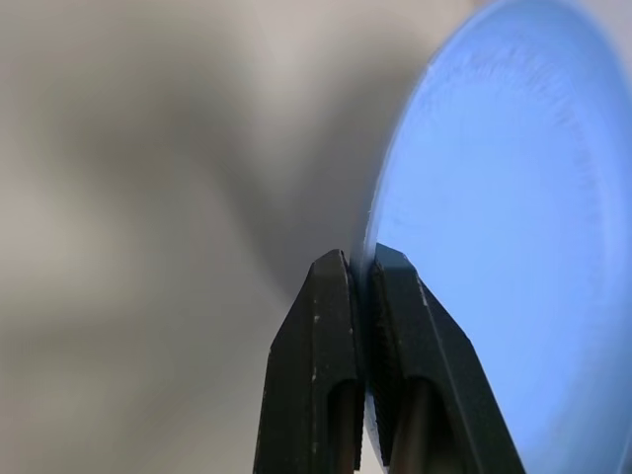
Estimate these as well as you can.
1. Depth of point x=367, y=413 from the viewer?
Approx. 78 mm.
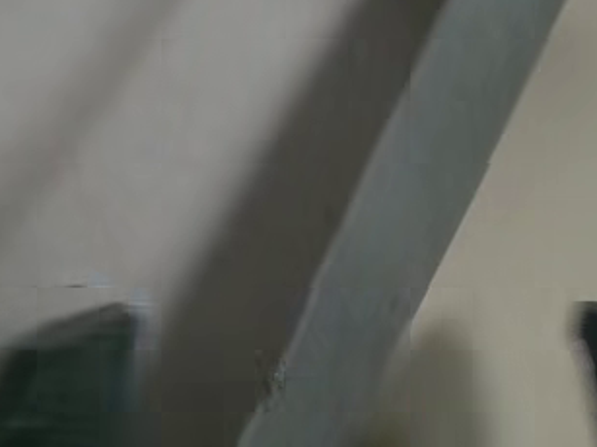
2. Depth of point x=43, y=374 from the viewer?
Approx. 73 mm.
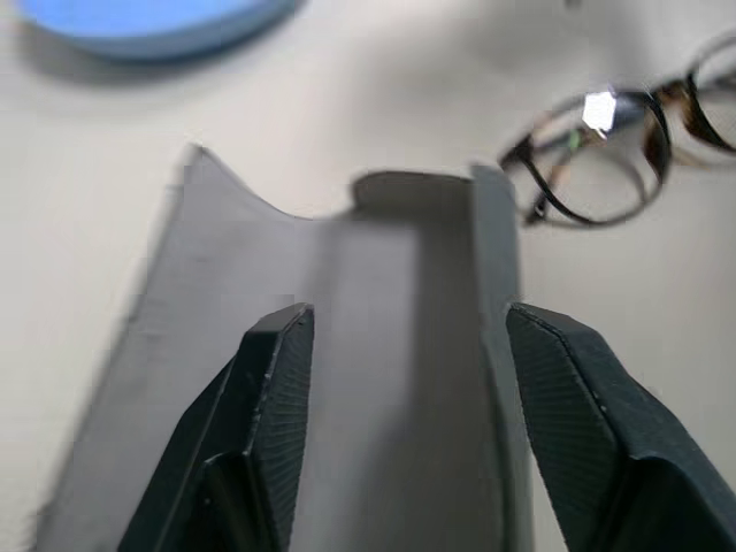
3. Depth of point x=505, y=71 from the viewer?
Approx. 213 mm.
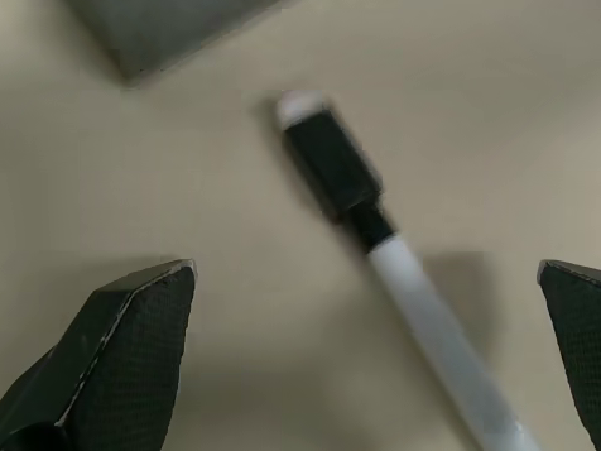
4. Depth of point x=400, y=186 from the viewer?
Approx. 119 mm.
